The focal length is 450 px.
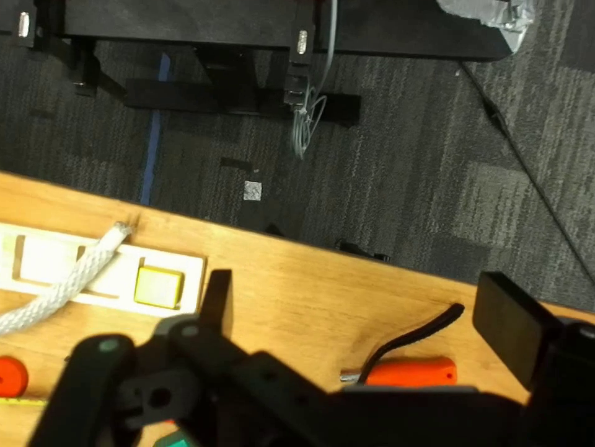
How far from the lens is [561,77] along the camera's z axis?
4.102 feet

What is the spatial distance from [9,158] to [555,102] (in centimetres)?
150.7

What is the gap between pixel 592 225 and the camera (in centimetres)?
129.6

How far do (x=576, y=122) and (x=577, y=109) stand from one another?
34 mm

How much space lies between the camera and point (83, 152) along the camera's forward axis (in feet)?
4.076

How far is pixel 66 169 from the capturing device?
1.256 meters

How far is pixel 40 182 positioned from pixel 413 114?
105.9cm

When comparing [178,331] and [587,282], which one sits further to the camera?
[587,282]

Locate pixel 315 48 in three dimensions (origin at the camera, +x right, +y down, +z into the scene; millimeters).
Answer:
(15, -157, 412)

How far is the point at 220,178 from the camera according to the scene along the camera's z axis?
4.139ft

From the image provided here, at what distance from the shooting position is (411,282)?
0.379 m

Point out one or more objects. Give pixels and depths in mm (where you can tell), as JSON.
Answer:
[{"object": "green block", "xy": [174, 441]}, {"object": "slotted board", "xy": [39, 257], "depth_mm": 366}]

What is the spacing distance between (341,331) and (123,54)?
107.5 cm

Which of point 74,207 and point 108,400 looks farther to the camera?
point 74,207

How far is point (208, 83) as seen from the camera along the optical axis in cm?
118.1

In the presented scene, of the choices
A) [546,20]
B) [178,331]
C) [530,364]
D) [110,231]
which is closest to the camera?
[178,331]

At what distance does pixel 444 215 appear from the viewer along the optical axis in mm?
1289

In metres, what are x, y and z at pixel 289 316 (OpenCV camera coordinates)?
(-0.007, 0.078, 0.382)
